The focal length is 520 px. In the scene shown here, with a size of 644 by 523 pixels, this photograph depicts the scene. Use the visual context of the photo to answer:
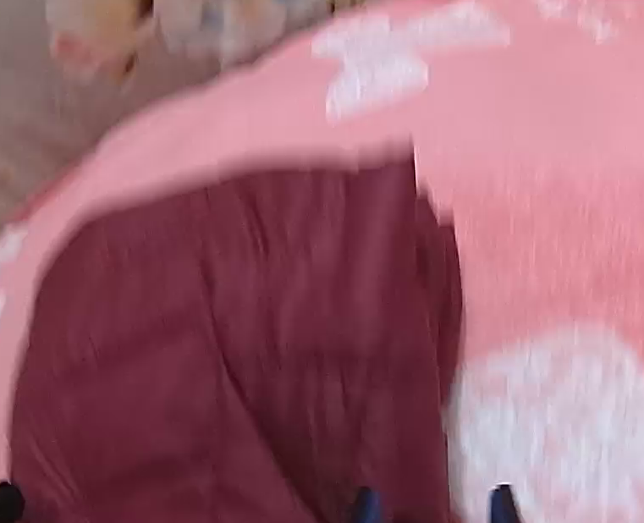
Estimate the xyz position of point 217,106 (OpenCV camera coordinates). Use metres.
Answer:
(-0.136, -0.196, 0.625)

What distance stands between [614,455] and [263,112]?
495 millimetres

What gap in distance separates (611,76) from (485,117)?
0.119 m

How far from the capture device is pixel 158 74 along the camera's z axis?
692 mm

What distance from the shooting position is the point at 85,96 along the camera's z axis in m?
0.670

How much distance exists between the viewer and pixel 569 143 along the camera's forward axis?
322mm

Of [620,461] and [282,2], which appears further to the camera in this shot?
[282,2]

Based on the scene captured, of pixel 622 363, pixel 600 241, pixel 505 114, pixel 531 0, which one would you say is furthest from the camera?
pixel 531 0

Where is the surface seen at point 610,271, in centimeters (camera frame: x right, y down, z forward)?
(13.9, 0.1, 22.7)

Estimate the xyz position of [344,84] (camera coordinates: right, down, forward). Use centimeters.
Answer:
(1.7, -19.0, 53.5)

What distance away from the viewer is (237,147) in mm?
525

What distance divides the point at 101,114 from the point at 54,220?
16.4cm

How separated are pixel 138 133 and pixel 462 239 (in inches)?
21.34

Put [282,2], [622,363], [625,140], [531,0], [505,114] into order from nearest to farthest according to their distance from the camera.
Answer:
[622,363], [625,140], [505,114], [531,0], [282,2]

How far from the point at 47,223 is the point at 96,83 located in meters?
0.202

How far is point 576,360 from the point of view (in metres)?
0.200

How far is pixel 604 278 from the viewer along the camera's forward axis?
0.739 feet

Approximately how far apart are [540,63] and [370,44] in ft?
0.792

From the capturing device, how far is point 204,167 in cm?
52.9

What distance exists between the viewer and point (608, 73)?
1.237 ft

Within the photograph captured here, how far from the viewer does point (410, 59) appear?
0.517 m

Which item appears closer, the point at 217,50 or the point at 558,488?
the point at 558,488

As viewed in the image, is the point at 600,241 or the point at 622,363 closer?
the point at 622,363
